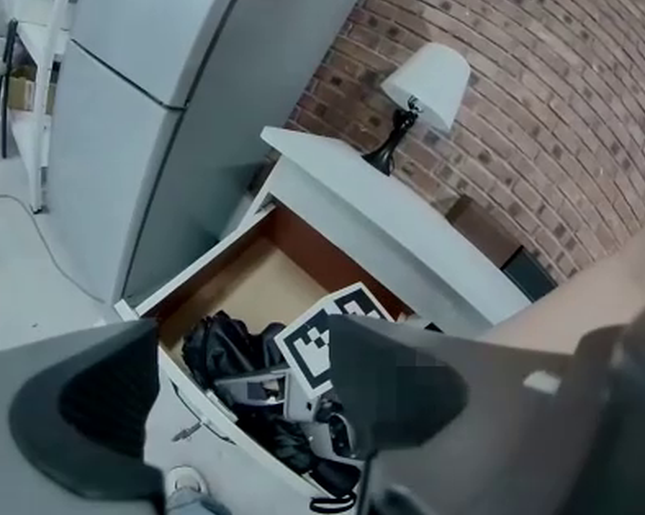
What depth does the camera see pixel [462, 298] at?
Approximately 335 millimetres
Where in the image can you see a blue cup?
Not in this picture
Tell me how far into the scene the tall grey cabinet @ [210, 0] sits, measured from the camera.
Approximately 199 millimetres
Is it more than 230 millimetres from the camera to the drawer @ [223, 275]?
Yes
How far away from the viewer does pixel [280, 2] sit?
Approximately 310 millimetres
